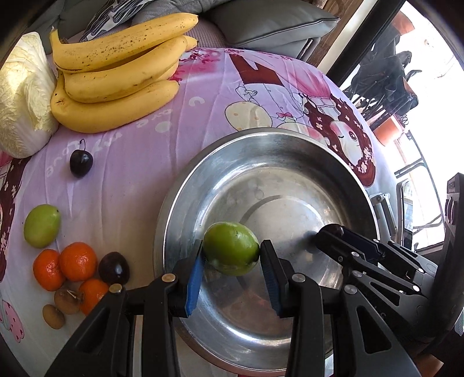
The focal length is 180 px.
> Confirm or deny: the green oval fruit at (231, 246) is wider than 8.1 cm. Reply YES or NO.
NO
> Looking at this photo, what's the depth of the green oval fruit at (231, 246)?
10.3 cm
